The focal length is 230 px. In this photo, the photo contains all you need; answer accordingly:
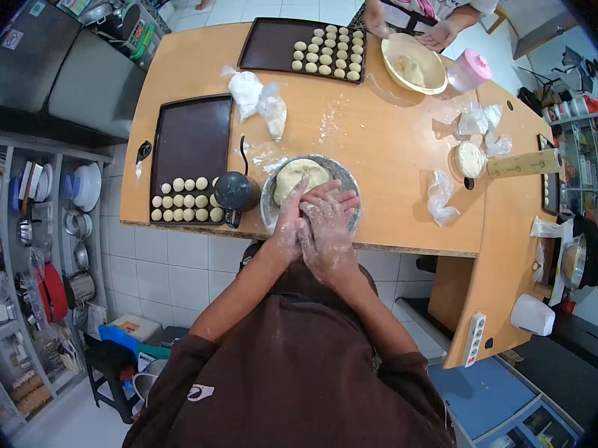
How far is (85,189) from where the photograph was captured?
1.011 metres

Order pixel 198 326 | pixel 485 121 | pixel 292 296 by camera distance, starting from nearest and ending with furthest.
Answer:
pixel 198 326 < pixel 292 296 < pixel 485 121

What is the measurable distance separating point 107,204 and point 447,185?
6.544ft

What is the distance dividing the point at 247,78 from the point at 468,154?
0.687 meters

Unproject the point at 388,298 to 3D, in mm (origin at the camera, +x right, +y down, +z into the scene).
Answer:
(575, 474, 1345)

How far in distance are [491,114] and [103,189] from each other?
2.239m

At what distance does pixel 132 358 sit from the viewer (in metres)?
0.906

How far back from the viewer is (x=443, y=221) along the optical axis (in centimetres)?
59.1

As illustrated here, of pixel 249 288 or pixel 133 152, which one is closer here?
pixel 249 288

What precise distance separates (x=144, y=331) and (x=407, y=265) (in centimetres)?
178.0

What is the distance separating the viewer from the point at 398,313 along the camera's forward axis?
1272 mm

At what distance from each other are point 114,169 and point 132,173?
3.724 ft

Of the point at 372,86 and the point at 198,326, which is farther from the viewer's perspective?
the point at 372,86

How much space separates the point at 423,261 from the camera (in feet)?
4.139

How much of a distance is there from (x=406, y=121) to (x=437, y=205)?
0.852 feet

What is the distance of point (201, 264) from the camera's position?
1330mm

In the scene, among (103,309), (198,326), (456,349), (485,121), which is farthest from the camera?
(103,309)

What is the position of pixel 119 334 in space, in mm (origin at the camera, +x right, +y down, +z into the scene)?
(-1132, 692, 994)

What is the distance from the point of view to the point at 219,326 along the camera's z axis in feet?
1.041

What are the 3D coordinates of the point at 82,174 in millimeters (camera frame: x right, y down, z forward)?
(-1427, -347, 981)

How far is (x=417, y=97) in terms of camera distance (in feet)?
1.854

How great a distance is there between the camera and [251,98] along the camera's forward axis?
536mm

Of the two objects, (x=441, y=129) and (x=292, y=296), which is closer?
(x=292, y=296)
